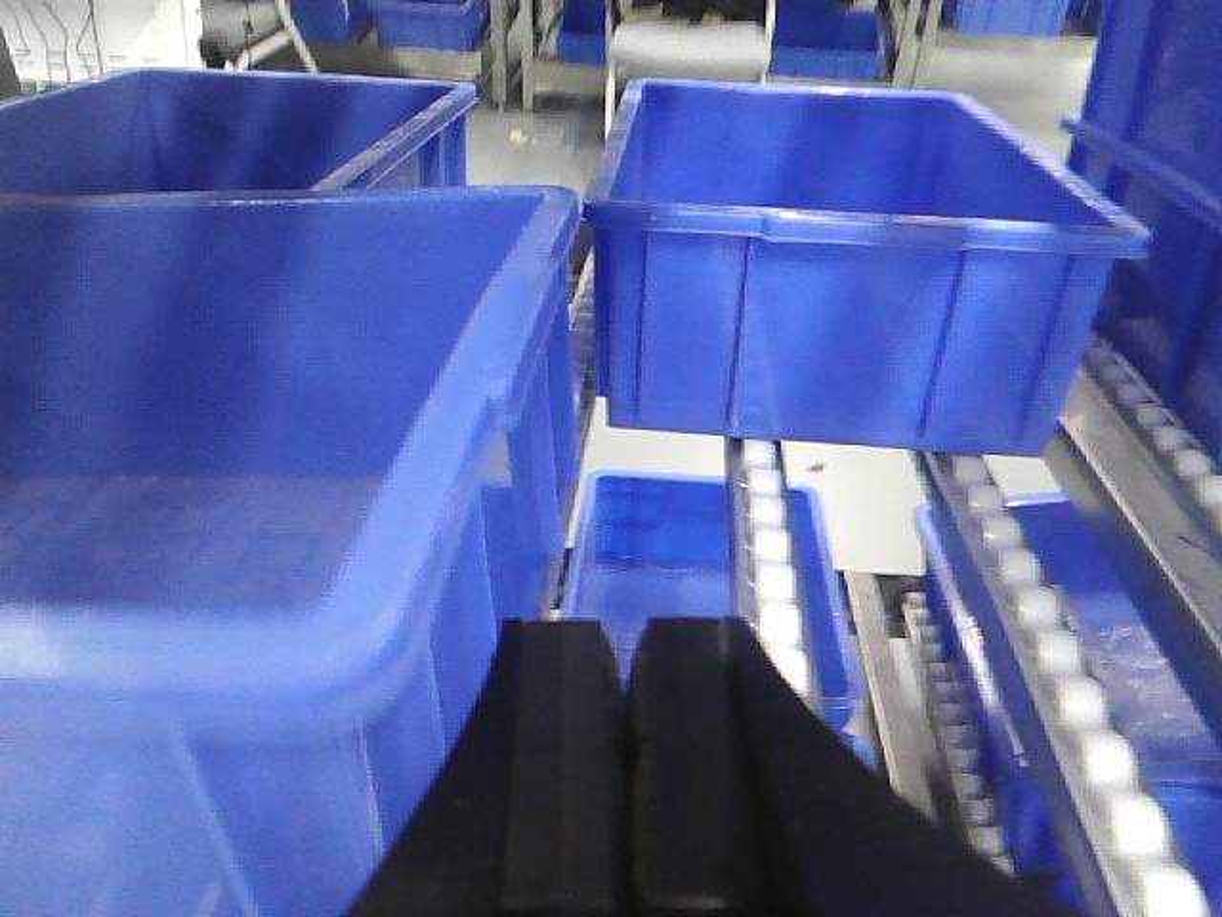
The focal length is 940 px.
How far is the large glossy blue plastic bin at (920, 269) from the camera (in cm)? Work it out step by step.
Physical size ~ 31.4 cm
Edge pixels: (597, 248), (1104, 282)
Size in pixels = sqrt((1104 - 597)**2 + (282 - 248)**2) = 508 px
Depth = focal length * physical size / size in pixels = 940 * 31.4 / 508 = 58.1 cm
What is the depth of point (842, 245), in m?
0.585
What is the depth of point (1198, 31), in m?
0.697
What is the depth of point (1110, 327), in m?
0.804
